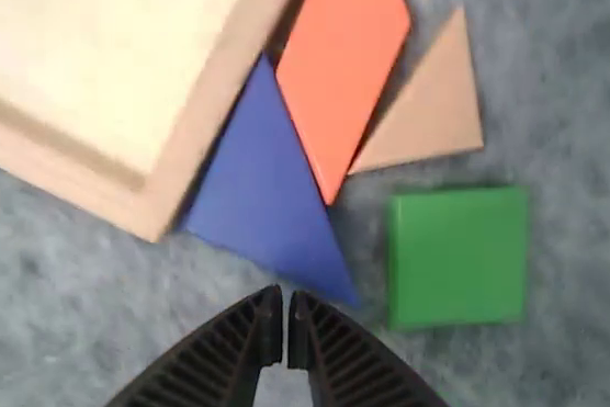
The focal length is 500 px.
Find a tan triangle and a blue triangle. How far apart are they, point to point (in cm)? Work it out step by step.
Tan triangle: at (431, 121), depth ≈ 12.4 cm
Blue triangle: at (258, 207), depth ≈ 12.4 cm
Gap across the image ≈ 4.8 cm
Depth gap = 12.4 - 12.4 = 0.0 cm
Distance = √(gap across the image² + depth gap²) = √(4.8² + 0.0²) = 4.8 cm
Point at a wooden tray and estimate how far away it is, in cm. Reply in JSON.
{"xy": [102, 70], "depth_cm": 12.4}
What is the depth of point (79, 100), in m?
0.125
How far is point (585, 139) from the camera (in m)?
0.132
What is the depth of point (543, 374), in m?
0.142
